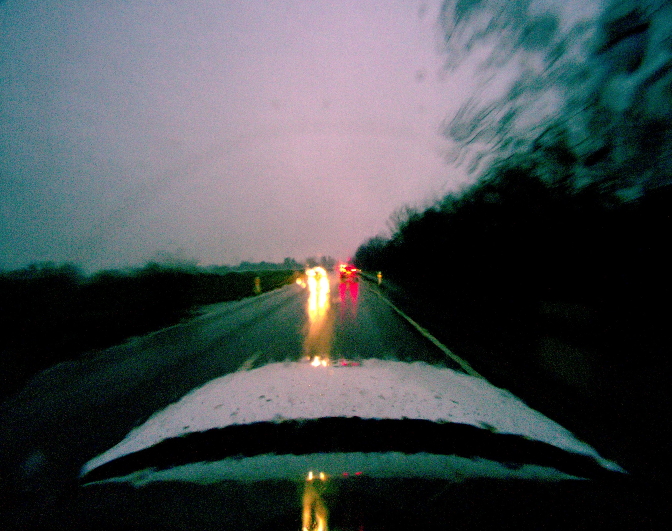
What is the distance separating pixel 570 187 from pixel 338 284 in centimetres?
1879

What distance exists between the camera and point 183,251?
14.4m

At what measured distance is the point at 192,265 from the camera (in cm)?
1456

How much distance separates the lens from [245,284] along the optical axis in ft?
120

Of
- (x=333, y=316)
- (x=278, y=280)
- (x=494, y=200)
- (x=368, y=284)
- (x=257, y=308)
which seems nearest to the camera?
(x=333, y=316)

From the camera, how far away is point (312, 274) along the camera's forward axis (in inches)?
1470

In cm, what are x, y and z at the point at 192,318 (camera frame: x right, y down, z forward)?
(-532, 192, 901)

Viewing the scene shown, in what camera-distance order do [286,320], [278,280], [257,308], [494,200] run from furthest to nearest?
[278,280], [257,308], [494,200], [286,320]

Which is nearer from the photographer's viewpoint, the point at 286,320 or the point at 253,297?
the point at 286,320

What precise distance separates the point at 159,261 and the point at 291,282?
14.6 meters

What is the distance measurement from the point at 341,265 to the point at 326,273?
1295cm

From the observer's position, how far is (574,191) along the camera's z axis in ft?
25.0

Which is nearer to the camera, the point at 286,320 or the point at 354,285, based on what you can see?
the point at 286,320

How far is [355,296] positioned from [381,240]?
19.7 m

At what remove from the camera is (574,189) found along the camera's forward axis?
7637 mm

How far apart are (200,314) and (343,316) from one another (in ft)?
18.4

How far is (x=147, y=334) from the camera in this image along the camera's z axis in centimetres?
667

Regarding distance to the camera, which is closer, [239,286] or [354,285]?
[354,285]

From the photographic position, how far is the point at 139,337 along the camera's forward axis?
644cm

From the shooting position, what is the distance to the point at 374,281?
794 inches

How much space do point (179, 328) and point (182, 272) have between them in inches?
297

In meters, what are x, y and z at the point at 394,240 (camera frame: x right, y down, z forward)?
(7.19, -3.13, 33.46)

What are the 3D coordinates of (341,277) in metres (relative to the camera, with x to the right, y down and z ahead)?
(0.10, 1.28, 24.66)
